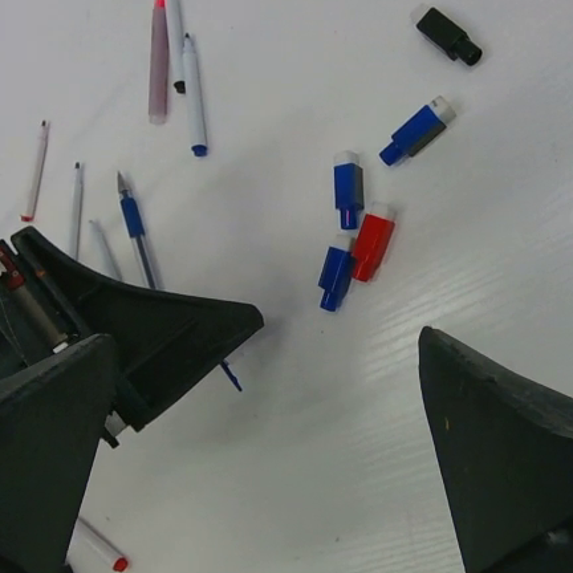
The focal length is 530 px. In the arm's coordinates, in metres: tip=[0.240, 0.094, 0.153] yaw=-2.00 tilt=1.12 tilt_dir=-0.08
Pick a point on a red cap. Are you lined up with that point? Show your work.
Red cap: pixel (373, 240)
Going straight down, the gripper lands at: (430, 343)
Gap right in the image ≈ -0.021 m
Gap up in the image ≈ 0.052 m
Image right, in the arm's axes = (cos(yaw), sin(yaw)) = (cos(-2.00), sin(-2.00)) = (-0.416, -0.909)
Image up, in the arm's axes = (-sin(yaw), cos(yaw)) = (0.909, -0.416)
Move = gap right * image right + gap up * image up = -0.021 * (-0.416, -0.909) + 0.052 * (0.909, -0.416) = (0.056, -0.003) m
New position = tip + move = (0.240, 0.094) + (0.056, -0.003) = (0.296, 0.091) m
Length of the move = sqrt(0.056^2 + (-0.003)^2) = 0.056 m
Lined up (within 0.02 m)? 0.056 >= 0.02, so no
